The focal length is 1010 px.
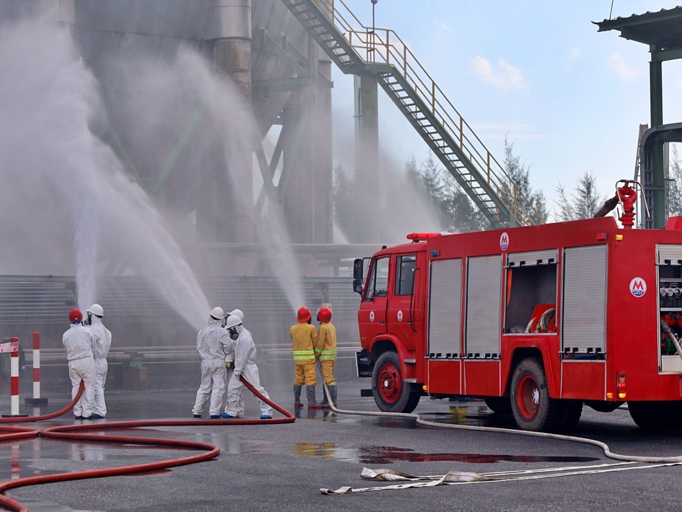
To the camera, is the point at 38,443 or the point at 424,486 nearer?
the point at 424,486

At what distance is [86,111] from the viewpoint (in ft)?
87.3

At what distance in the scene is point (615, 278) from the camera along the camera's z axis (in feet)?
36.7

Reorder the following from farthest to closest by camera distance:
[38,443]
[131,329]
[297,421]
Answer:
1. [131,329]
2. [297,421]
3. [38,443]

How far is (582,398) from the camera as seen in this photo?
11.4 m

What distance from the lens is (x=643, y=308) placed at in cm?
1125

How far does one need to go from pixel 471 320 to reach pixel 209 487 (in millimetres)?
6073

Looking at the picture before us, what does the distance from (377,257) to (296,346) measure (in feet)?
6.46

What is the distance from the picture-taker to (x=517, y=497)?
24.5 ft

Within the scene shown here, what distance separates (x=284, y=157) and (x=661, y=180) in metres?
15.9

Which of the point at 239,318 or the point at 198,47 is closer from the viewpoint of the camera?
the point at 239,318

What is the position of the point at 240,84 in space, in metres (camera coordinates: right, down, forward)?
(-3.00, -5.14, 30.17)

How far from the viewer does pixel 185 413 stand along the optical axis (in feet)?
51.4

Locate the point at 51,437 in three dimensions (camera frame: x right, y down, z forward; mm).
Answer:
(-3435, 2152, 11979)

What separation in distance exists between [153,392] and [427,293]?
7.86 meters

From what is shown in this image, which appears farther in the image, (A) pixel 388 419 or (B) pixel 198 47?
(B) pixel 198 47

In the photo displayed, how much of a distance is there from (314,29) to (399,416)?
19.2 meters

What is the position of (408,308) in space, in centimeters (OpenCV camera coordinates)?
(100, 77, 1489)

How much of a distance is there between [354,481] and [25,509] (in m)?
2.75

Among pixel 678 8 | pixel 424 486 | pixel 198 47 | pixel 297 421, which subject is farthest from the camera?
pixel 198 47

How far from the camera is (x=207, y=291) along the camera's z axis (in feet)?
88.1

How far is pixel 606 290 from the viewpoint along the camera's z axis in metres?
11.2

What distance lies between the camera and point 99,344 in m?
15.5
